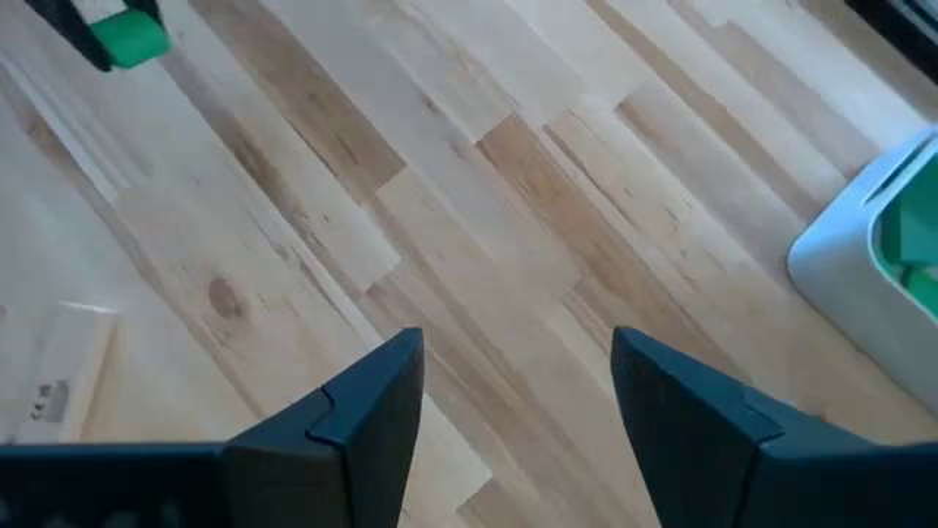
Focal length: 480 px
0.4 m forward along the gripper axis — would that still leave it short of the green block at pixel (128, 31)? (yes/no) -> No
State whether the green block at pixel (128, 31) appears left or right of the gripper. -> Left
Gripper frame: the green block at pixel (128, 31)'s up/down offset from the tool axis in m? -> Up by 0.086 m
